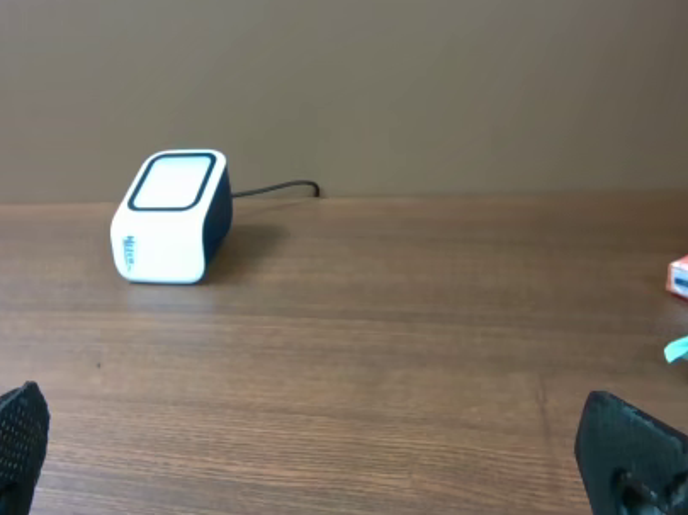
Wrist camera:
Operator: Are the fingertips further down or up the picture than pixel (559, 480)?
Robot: up
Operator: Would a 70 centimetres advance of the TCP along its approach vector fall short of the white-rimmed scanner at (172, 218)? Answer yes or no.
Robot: no
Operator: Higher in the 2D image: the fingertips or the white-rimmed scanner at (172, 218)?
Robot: the white-rimmed scanner at (172, 218)
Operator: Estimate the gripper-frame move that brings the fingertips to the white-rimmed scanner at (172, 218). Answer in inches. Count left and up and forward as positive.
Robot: (4.9, -5.2, 14.3)
